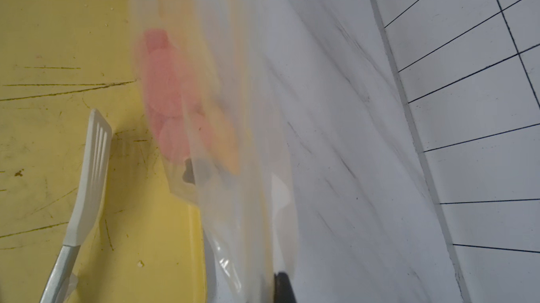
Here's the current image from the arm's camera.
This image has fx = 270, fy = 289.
**Question:** Left or right: where is the yellow tray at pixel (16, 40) relative to the jaws? Answer in a sentence.
**Answer:** To center on the yellow tray, the arm must translate left.

**Question:** How far in the gripper's pointing direction does the yellow tray lie beyond the fingertips? Answer in a sentence.
**Answer:** In the pointing direction, the distance still to close between the jaws and the yellow tray is 17.2 centimetres.

**Question:** Using the camera on the wrist, should the hand be nudged up or down to point right at the yellow tray? Answer in a sentence.
**Answer:** For the fingers to point right at the yellow tray, the wrist-cam view says move up.

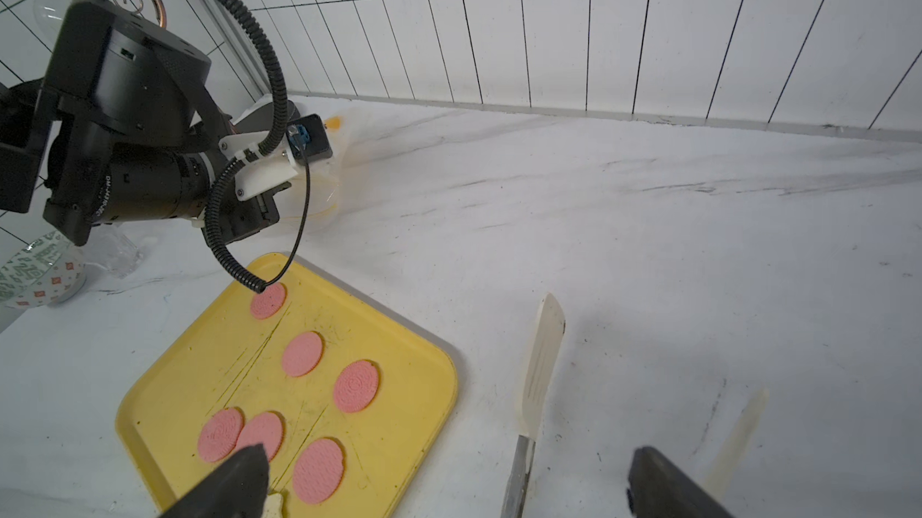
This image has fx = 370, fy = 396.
**Question:** Left or right: where is the yellow tray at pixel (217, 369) relative to the jaws? Answer in a sentence.
**Answer:** To center on the yellow tray, the arm must translate left.

**Question:** How far in the gripper's pointing direction does the yellow tray lie beyond the fingertips? Answer in a sentence.
**Answer:** In the pointing direction, the distance still to close between the jaws and the yellow tray is 22.7 centimetres.

